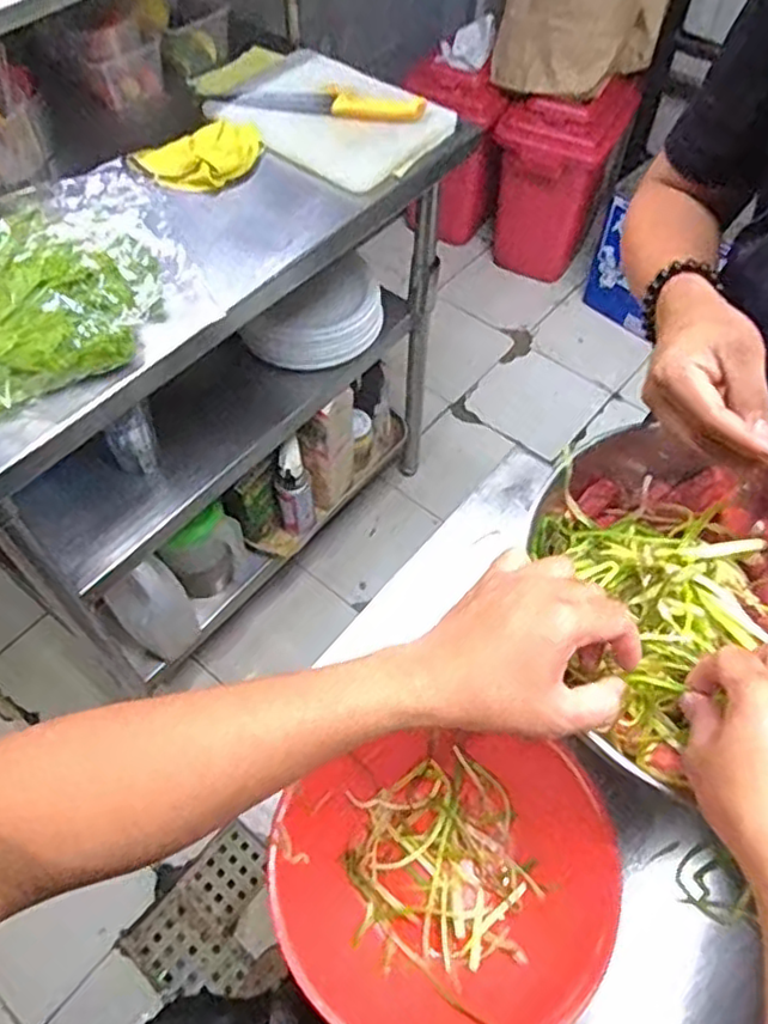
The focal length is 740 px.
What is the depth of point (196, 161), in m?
0.983
